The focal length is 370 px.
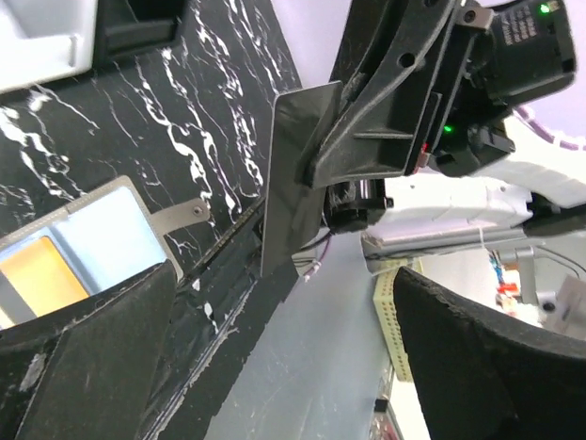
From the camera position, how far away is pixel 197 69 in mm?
431

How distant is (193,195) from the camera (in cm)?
39.1

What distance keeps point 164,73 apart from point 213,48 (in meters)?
0.11

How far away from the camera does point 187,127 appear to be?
1.311 feet

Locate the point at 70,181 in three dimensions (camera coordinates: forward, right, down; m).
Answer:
(0.275, -0.170, -0.029)

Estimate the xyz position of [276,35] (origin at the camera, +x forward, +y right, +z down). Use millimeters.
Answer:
(631, -29, -317)

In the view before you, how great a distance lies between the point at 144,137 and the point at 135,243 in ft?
0.36

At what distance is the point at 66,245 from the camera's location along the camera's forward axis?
0.26m

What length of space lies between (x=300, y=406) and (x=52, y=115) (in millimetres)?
453

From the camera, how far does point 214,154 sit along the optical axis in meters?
0.43

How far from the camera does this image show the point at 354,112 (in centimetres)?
17.4

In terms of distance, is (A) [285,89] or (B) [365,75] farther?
(A) [285,89]

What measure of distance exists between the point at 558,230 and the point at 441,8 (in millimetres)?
411

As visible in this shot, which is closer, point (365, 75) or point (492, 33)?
point (365, 75)

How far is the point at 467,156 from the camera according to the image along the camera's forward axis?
1.007ft

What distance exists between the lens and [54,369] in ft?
0.23

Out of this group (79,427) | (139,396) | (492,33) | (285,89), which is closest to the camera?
(79,427)

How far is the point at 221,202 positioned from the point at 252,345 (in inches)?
6.80

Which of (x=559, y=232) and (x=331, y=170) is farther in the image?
(x=559, y=232)

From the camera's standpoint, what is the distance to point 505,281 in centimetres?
326.3

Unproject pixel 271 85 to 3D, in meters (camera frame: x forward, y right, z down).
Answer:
(0.586, -0.034, -0.214)

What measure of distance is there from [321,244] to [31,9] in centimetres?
48.8

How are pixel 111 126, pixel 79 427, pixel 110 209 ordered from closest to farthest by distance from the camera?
1. pixel 79 427
2. pixel 110 209
3. pixel 111 126
